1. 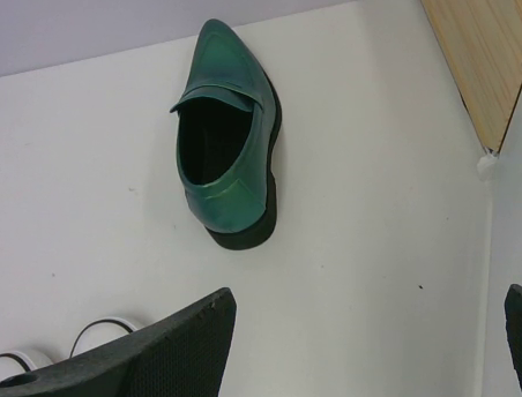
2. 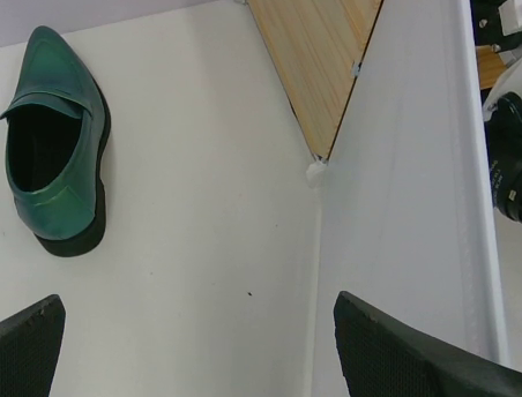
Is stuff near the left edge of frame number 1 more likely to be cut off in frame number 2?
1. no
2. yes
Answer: 2
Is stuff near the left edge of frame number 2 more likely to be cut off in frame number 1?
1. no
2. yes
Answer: 1
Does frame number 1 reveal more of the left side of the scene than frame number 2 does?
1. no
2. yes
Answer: 2
